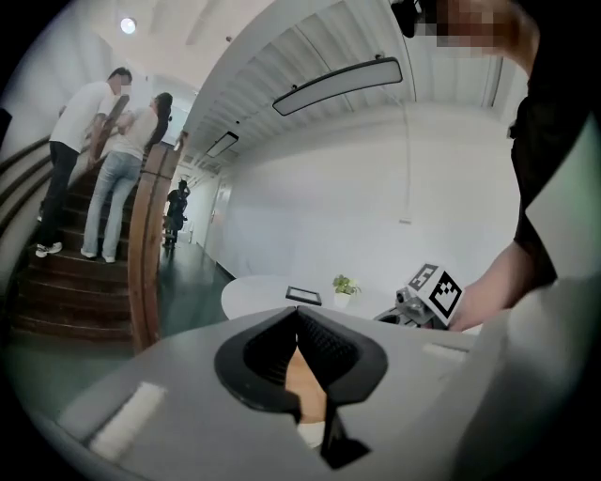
| viewer distance to the point at (245,172) | 2.57 m |
| camera range to the point at (276,200) | 1.85 m |
| the point at (315,251)–the point at (245,172) distance | 2.21 m |
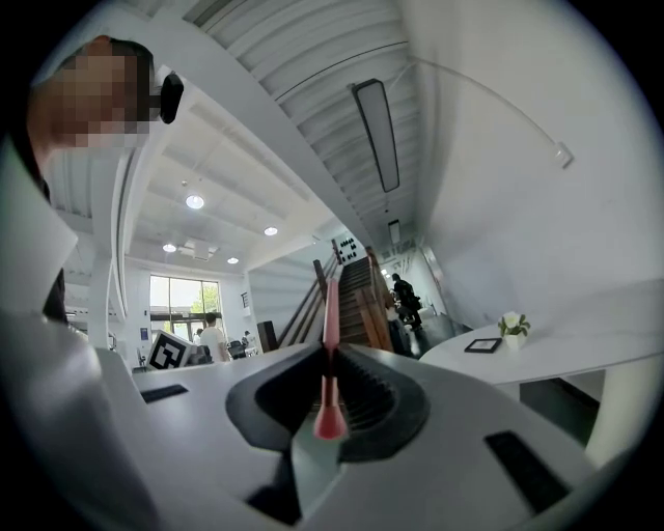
| viewer distance to the point at (400,332) | 2.43 m |
| camera range to the point at (424,147) | 1.40 m |
| the point at (326,184)–the point at (283,266) distance | 1.75 m |
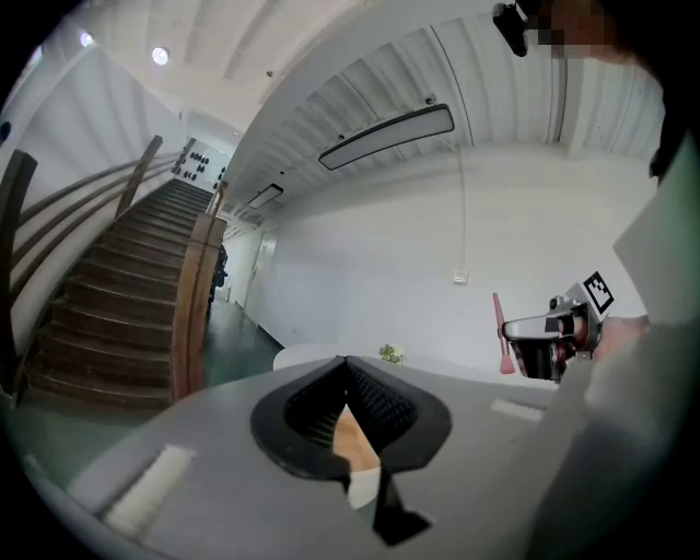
| viewer distance to the point at (226,149) | 3.89 m |
| camera range to the point at (401,202) | 1.49 m |
| the point at (407,249)–the point at (226,149) distance | 6.49 m |
